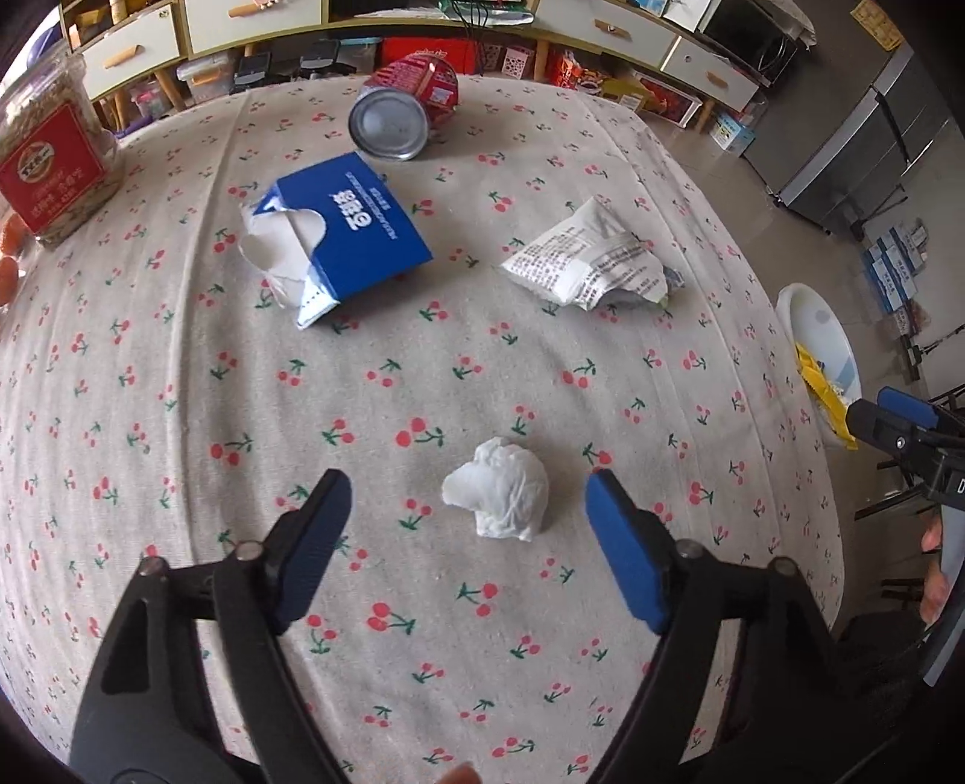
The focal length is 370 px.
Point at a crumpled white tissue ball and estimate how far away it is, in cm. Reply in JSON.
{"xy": [497, 494], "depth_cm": 12.4}
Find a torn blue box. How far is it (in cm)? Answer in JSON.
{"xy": [347, 232], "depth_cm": 15.1}
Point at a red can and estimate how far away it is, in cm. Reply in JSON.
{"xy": [407, 108], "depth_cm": 16.7}
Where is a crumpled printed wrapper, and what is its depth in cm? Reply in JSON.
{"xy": [588, 262], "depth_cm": 16.2}
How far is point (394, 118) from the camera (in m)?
0.174
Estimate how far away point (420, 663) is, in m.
0.113
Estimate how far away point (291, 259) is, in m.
0.161
